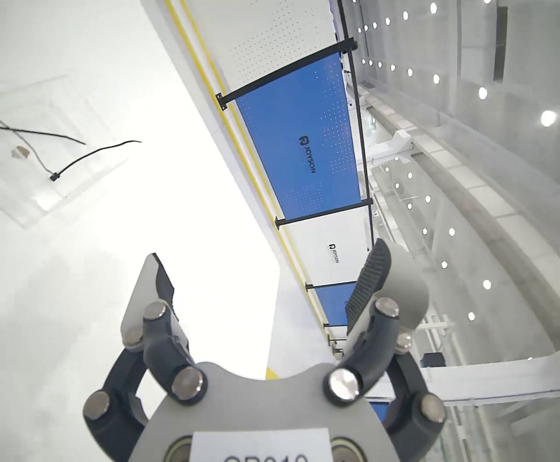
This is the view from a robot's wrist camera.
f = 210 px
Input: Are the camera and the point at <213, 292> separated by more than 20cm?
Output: Yes
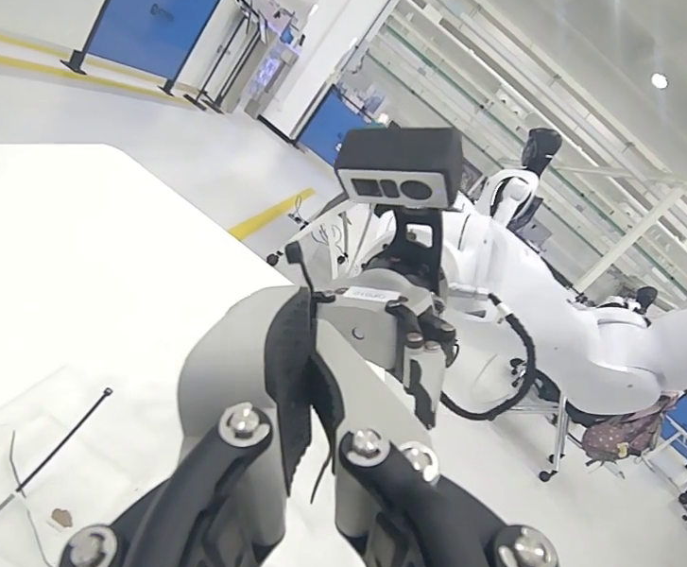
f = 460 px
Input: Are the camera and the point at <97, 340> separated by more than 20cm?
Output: Yes
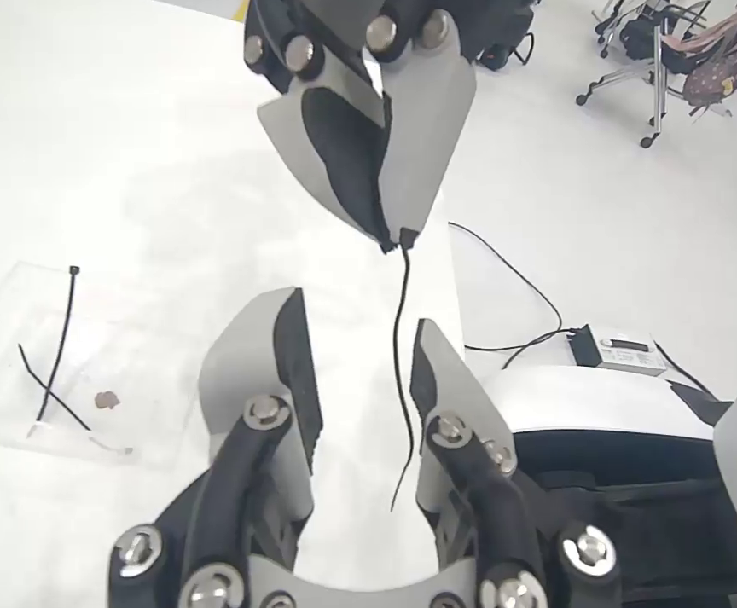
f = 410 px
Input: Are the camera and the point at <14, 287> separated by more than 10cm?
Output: Yes
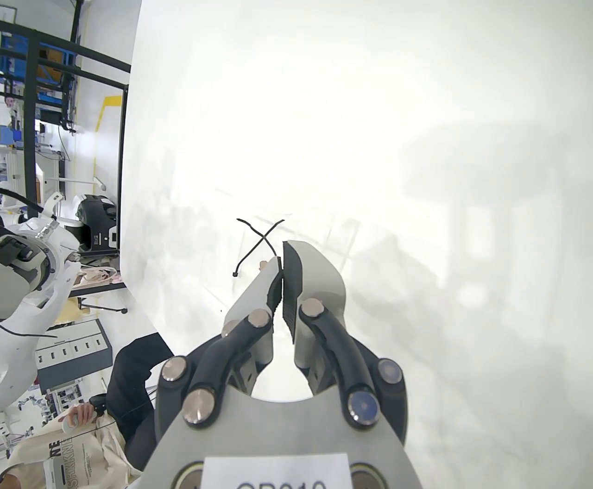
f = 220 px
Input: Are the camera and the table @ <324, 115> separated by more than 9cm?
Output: Yes
